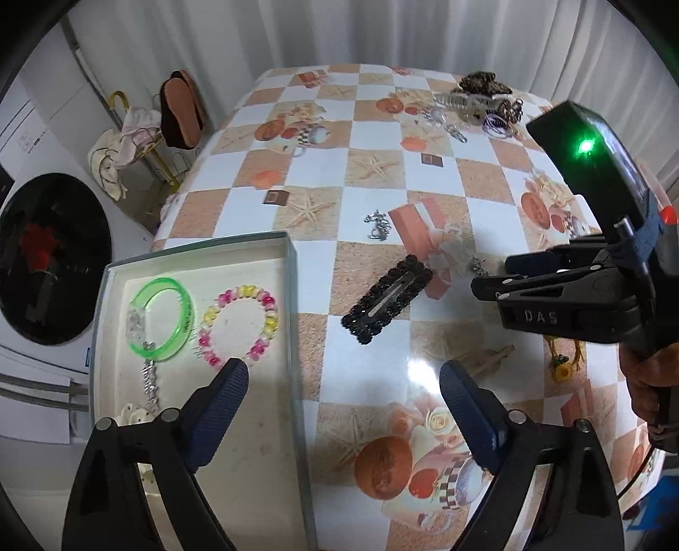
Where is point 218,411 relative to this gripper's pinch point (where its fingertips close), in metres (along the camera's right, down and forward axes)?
(-0.045, 0.010, -0.050)

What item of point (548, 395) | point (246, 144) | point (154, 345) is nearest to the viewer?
point (548, 395)

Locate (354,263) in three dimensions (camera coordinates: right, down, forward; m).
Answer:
(0.011, -0.022, 0.219)

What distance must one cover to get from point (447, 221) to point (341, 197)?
0.345ft

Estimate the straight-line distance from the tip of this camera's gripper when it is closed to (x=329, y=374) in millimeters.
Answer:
64

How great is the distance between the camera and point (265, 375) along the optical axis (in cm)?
18.3

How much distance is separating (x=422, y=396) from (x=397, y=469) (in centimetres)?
6.0

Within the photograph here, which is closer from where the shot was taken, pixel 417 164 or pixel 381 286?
pixel 381 286

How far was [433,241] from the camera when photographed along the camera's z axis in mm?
223

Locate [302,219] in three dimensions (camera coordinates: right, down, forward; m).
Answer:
(-0.037, -0.066, 0.239)

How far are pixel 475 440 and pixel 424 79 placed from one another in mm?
542

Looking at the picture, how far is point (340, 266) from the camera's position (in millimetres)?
218

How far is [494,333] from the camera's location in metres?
0.189

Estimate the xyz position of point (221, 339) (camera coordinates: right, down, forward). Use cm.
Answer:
(-9.8, 4.0, 19.3)

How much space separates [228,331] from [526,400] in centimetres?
25.4

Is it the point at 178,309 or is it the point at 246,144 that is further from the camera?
the point at 246,144

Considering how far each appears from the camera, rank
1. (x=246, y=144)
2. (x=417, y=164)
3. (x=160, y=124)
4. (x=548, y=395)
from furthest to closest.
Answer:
(x=160, y=124)
(x=246, y=144)
(x=417, y=164)
(x=548, y=395)

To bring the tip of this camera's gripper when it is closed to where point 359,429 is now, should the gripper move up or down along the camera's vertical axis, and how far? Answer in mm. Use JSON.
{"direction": "down", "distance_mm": 67}

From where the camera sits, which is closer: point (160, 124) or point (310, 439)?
point (310, 439)

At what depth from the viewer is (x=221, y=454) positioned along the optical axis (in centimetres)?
15.9

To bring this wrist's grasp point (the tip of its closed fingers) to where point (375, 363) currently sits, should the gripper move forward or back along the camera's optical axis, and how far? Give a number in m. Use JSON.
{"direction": "forward", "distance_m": 0.057}

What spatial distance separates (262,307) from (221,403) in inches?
4.84

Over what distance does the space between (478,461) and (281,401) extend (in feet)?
0.475

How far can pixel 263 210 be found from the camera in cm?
24.6

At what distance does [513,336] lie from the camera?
0.186 metres

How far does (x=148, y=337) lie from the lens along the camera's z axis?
0.195 metres

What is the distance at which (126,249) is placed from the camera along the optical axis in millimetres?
714
